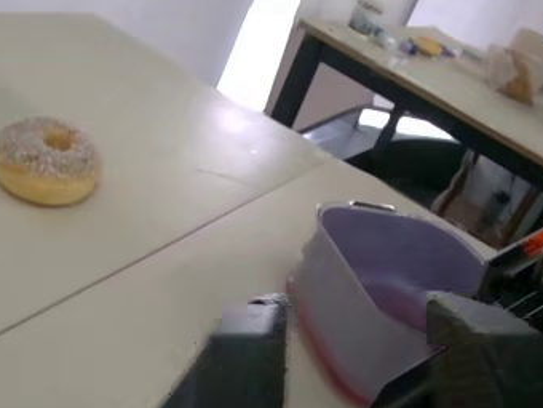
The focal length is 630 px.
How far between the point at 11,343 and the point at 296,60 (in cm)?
125.7

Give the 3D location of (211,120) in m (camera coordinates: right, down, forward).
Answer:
(-0.066, -0.090, 0.711)

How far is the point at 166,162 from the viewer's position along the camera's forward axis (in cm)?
58.0

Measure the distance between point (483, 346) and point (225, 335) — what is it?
0.108ft

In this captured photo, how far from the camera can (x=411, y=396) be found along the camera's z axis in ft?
0.375

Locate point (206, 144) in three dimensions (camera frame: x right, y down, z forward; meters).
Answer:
(-0.065, -0.059, 0.650)

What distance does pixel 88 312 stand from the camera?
375 mm

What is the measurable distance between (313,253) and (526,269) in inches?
11.01

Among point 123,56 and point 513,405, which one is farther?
point 123,56

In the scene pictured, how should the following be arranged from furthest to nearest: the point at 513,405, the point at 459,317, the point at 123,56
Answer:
the point at 123,56, the point at 459,317, the point at 513,405

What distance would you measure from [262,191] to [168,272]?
193 millimetres

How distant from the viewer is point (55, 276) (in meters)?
0.392

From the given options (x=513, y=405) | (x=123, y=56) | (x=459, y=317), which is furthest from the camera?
(x=123, y=56)

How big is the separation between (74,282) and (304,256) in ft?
0.502

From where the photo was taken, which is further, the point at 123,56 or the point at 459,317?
the point at 123,56

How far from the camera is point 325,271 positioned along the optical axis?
0.411 meters

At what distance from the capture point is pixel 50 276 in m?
0.391

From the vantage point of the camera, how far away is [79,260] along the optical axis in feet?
1.361

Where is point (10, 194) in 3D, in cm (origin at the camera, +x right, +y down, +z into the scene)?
(-18.2, -0.6, 44.8)

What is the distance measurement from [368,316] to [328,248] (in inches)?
2.36

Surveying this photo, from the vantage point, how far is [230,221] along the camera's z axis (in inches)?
20.95

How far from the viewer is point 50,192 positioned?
44.6cm
